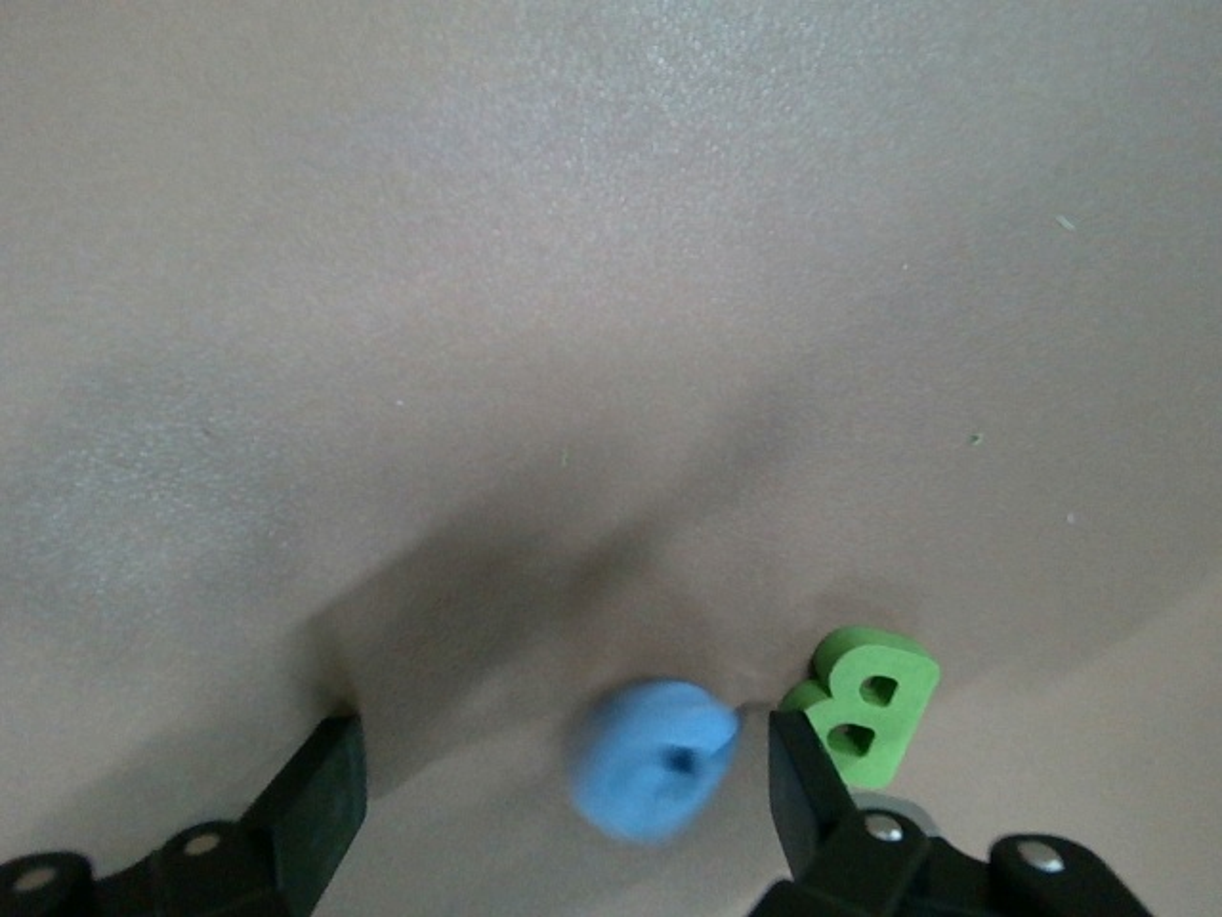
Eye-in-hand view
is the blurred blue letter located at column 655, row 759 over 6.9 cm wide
No
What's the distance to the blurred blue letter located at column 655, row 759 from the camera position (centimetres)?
Looks like 14.5 cm.
